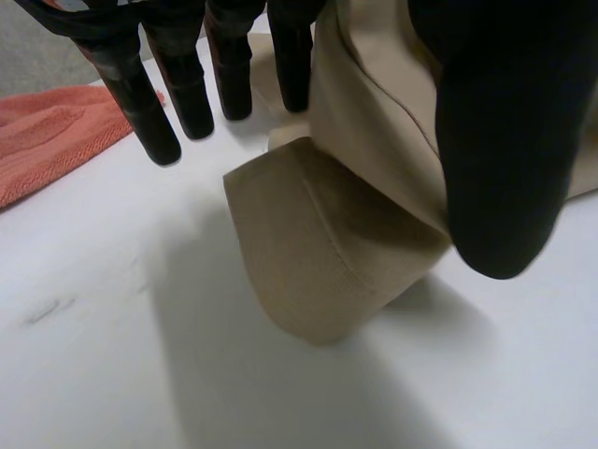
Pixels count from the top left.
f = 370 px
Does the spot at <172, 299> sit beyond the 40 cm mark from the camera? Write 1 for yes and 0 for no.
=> 0
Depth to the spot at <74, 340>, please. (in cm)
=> 17.5 cm.
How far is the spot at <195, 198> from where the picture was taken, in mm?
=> 237 mm.
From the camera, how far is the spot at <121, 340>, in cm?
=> 17.2 cm.
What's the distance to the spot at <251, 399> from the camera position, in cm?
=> 14.4 cm.
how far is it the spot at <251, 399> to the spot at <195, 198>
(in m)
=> 0.136 m.
